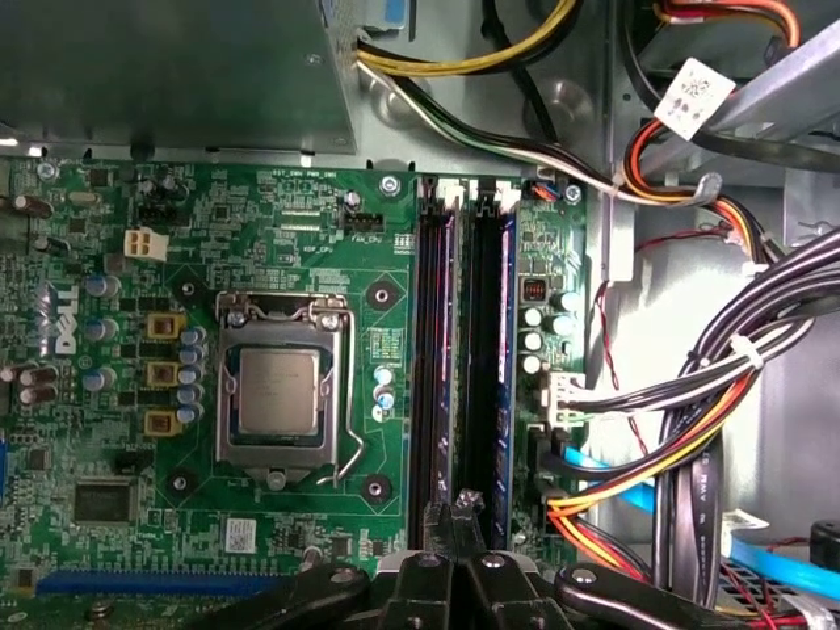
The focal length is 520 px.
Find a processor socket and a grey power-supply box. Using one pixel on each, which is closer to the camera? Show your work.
Processor socket: at (278, 395), depth: about 19.6 cm
Grey power-supply box: at (172, 67), depth: about 14.5 cm
Comparison: 14.5 < 19.6
Closer to the camera: grey power-supply box
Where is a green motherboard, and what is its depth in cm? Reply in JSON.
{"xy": [264, 223], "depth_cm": 20.3}
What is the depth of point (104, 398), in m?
0.20
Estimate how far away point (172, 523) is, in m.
0.20
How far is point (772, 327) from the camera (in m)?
0.15
